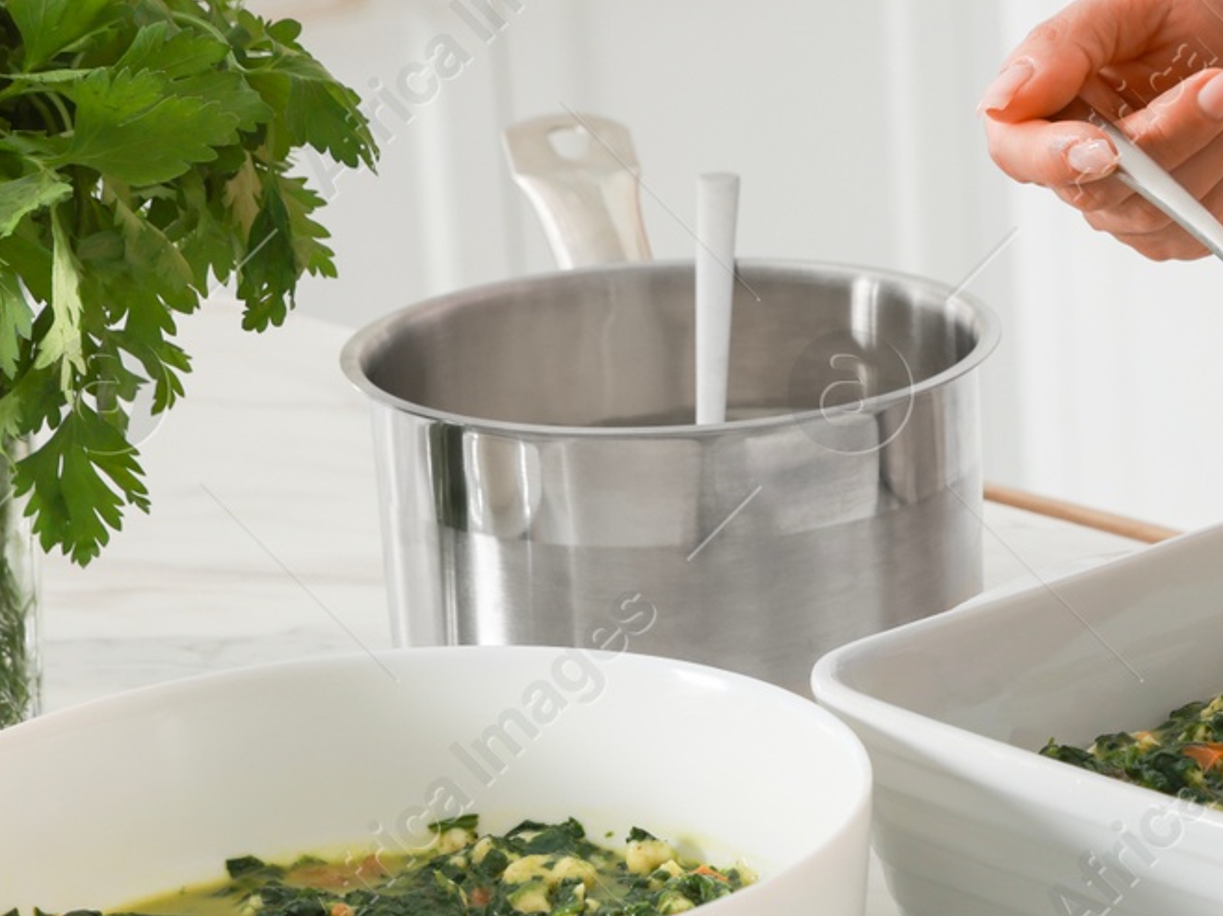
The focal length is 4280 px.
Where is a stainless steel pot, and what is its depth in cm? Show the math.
Position in the image: (662, 493)
Opposite edges: (376, 471), (978, 452)
Apparent span = √((978 - 376)² + (471 - 452)²) = 602 px
Actual span ≈ 16.8 cm
Distance from the camera = focal length · actual span / apparent span = 4280 · 16.8 / 602 = 119.4 cm
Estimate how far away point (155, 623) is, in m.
1.376
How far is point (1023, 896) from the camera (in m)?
1.066
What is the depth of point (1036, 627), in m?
1.161
